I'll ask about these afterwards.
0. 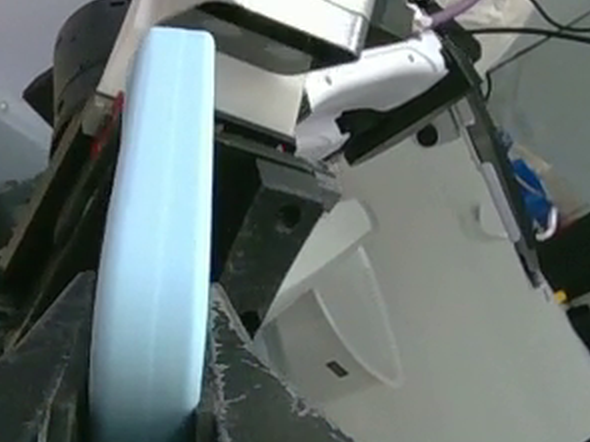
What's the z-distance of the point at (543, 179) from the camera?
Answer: Approximately 314.8 centimeters.
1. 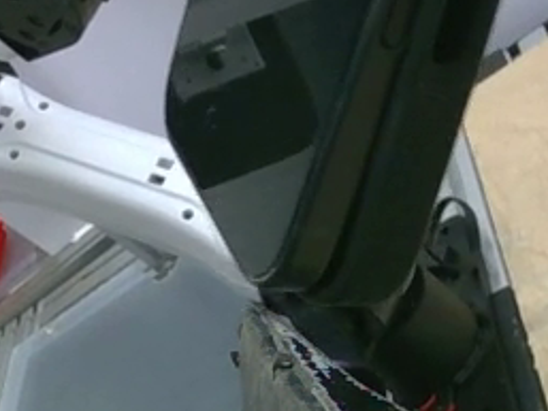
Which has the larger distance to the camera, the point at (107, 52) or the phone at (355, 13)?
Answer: The point at (107, 52).
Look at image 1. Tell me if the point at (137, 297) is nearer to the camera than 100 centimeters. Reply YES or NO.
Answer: YES.
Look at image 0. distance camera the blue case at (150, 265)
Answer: Approximately 9.6 centimeters.
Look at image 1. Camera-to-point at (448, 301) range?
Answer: Approximately 52.2 centimeters.
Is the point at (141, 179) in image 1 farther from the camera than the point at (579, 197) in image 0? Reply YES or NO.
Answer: NO.
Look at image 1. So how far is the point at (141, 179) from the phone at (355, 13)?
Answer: Approximately 36.6 centimeters.
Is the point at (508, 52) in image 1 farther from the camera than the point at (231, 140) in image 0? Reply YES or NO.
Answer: YES.
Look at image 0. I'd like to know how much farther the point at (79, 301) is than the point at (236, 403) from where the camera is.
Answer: Approximately 3.2 centimeters.
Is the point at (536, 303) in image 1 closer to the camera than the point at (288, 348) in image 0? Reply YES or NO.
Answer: YES.
